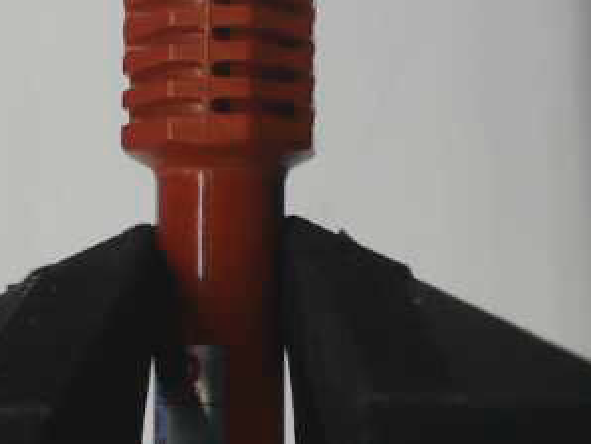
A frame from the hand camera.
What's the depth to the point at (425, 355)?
3.9 in

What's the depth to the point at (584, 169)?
12.9 in

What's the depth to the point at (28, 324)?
4.2 in

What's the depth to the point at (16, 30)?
11.8 in

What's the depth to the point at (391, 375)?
3.7 in

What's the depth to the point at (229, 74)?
6.1 in

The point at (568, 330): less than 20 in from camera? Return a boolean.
true

